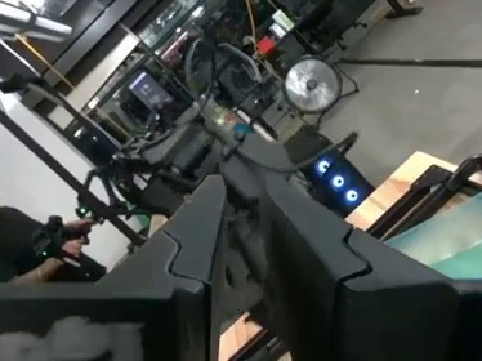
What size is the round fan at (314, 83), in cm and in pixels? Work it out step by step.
True span ≈ 49.9 cm
Endpoints: (292, 105), (332, 66)
Span in the image = √((332 − 292)² + (105 − 66)²) = 56 px
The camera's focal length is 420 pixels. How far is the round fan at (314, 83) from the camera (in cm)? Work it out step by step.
Distance = focal length × true span ÷ span in the image = 420 × 49.9 ÷ 56 = 374.2 cm
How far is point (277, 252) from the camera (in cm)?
9.4
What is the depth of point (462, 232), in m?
0.597
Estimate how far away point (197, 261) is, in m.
0.064
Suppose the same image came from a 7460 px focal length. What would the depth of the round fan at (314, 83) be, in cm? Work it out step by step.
Distance = focal length × true span ÷ span in the image = 7460 × 49.9 ÷ 56 = 6647.4 cm
